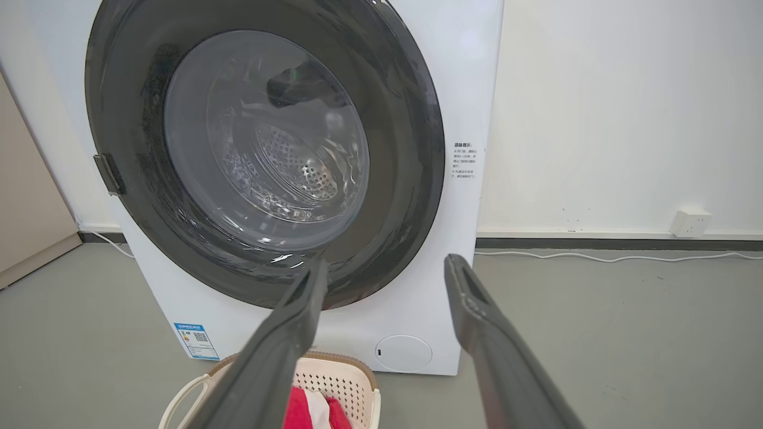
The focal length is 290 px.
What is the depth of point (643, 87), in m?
0.70
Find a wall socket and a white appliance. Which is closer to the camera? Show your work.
Wall socket: at (692, 218), depth ≈ 81.5 cm
White appliance: at (377, 79), depth ≈ 31.5 cm
Depths: 31.5 < 81.5
Closer to the camera: white appliance
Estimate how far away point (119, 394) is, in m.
0.59
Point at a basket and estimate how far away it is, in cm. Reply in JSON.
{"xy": [332, 374], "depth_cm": 48.3}
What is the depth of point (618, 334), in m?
0.65
